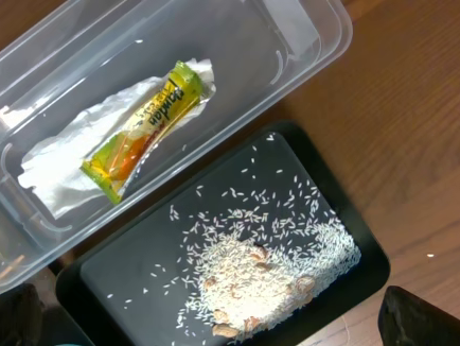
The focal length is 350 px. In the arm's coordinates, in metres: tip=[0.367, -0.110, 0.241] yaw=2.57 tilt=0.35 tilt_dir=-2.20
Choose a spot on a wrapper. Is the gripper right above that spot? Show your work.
Wrapper: pixel (143, 127)
Where the gripper would land: (201, 204)
Gap right in the picture ~ -0.052 m
Gap up in the picture ~ 0.071 m
Picture right, in the arm's axes = (cos(yaw), sin(yaw)) = (cos(2.57), sin(2.57)) = (-0.841, 0.541)
Picture up, in the arm's axes = (-sin(yaw), cos(yaw)) = (-0.541, -0.841)
Move = gap right * picture right + gap up * picture up = -0.052 * (-0.841, 0.541) + 0.071 * (-0.541, -0.841) = (0.005, -0.088) m
Goal = tip + move = (0.367, -0.110) + (0.005, -0.088) = (0.372, -0.198) m
Distance to move = sqrt(0.005**2 + (-0.088)**2) = 0.088 m
Lined up (within 0.02 m)? 0.088 >= 0.02, so no
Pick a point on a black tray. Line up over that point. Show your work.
Black tray: pixel (136, 277)
Where the gripper would land: (201, 204)
Gap right in the picture ~ -0.067 m
Gap up in the picture ~ -0.077 m
Picture right, in the arm's axes = (cos(yaw), sin(yaw)) = (cos(2.57), sin(2.57)) = (-0.841, 0.541)
Picture up, in the arm's axes = (-sin(yaw), cos(yaw)) = (-0.541, -0.841)
Move = gap right * picture right + gap up * picture up = -0.067 * (-0.841, 0.541) + (-0.077) * (-0.541, -0.841) = (0.098, 0.029) m
Goal = tip + move = (0.367, -0.110) + (0.098, 0.029) = (0.465, -0.081) m
Distance to move = sqrt(0.098**2 + 0.029**2) = 0.102 m
Lined up already (within 0.02 m)? 0.102 >= 0.02, so no
